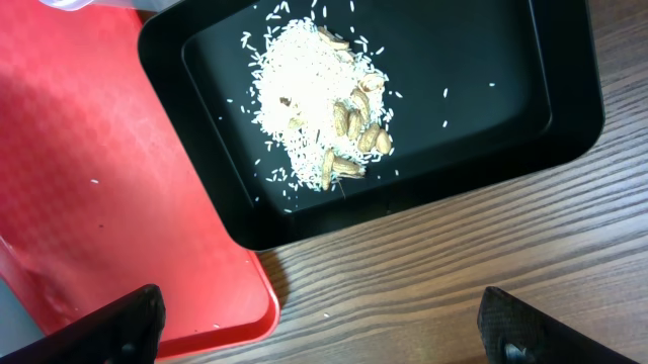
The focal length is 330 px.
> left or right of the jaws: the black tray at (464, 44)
Right
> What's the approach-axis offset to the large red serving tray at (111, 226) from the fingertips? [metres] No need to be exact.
0.21 m
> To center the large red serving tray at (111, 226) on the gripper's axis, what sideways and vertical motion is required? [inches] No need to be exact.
Left: 8 in; down: 4 in
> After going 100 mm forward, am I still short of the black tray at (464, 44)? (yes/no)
Yes
